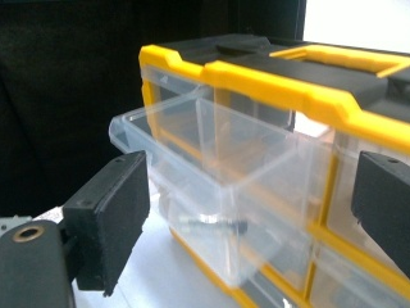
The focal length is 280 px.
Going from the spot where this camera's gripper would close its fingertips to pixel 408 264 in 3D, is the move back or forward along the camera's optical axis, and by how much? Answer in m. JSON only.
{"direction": "back", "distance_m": 0.040}

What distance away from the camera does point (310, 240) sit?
212mm

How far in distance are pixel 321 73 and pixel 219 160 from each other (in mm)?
110

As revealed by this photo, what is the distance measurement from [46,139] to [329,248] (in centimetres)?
123.1

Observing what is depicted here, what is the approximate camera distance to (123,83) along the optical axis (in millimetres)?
1250

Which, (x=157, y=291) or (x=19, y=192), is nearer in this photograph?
(x=157, y=291)

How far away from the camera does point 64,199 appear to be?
132.8cm

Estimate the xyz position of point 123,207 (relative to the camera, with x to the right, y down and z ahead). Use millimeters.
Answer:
(-23, 15, 80)

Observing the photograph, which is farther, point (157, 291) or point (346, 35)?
point (346, 35)

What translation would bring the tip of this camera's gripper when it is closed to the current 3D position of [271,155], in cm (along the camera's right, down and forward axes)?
(3.1, -0.5, 8.6)

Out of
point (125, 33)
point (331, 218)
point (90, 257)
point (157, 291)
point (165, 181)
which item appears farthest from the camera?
point (125, 33)

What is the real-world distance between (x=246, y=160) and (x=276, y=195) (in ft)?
0.23

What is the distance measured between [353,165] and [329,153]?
0.050ft

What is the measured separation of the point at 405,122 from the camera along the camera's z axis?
138 mm

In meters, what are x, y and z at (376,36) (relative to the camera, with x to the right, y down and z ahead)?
(0.850, -0.583, 1.315)

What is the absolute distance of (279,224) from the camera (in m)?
0.17

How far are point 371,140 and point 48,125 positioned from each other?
1249 millimetres

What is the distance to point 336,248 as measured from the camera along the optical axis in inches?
7.57

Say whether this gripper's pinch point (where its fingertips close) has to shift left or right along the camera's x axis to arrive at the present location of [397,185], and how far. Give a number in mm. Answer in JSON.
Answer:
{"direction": "right", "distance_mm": 37}

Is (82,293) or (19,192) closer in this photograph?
(82,293)

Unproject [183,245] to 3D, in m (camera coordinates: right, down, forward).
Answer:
(-0.034, 0.151, 0.464)

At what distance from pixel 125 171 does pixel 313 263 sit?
0.652ft

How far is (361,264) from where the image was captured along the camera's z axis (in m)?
0.18

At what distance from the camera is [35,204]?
49.41 inches

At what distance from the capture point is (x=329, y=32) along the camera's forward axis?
142.6 centimetres

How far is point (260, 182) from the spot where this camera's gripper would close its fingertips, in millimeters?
27

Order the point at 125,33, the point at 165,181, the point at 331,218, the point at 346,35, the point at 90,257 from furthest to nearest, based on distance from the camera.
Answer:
the point at 346,35, the point at 125,33, the point at 331,218, the point at 165,181, the point at 90,257
